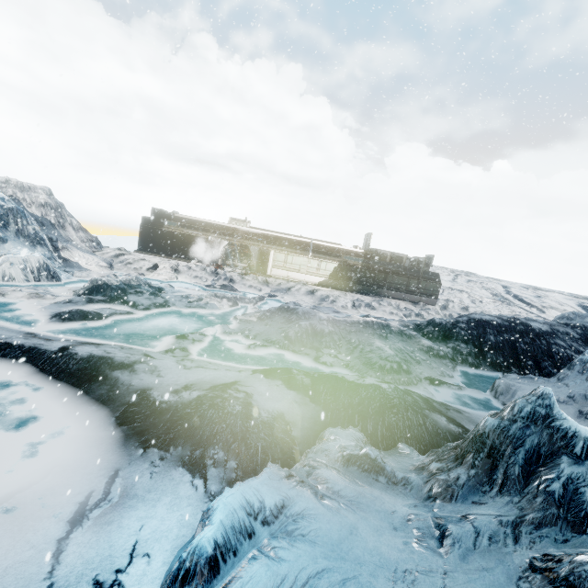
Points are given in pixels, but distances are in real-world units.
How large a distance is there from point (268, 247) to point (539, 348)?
23776mm

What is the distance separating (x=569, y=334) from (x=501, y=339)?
6623 mm

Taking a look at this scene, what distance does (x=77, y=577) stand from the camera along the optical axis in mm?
3990

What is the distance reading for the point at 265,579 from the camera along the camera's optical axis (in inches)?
150

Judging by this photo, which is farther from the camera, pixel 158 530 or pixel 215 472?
pixel 215 472

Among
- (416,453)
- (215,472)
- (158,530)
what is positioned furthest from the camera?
(416,453)

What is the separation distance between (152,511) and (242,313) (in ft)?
47.8

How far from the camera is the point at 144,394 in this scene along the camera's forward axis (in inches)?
311

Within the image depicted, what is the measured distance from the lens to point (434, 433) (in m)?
8.20

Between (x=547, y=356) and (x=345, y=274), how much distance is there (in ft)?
57.6

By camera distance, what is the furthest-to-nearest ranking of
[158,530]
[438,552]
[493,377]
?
[493,377] → [158,530] → [438,552]

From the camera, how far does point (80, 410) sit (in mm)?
7383

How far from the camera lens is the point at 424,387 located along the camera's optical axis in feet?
41.6

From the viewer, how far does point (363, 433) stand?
7.81 m

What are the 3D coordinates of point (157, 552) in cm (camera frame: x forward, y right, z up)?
(444, -206, -391)

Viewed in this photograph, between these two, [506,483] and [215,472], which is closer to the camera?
[506,483]

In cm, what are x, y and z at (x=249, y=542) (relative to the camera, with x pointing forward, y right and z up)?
(434, -66, -367)

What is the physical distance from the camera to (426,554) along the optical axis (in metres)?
3.92

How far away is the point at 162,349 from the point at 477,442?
10.6m

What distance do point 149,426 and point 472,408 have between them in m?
11.9

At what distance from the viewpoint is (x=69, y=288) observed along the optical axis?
55.7 feet

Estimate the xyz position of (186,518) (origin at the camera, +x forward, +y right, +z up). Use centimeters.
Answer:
(504, -183, -385)

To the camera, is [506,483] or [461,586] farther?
[506,483]
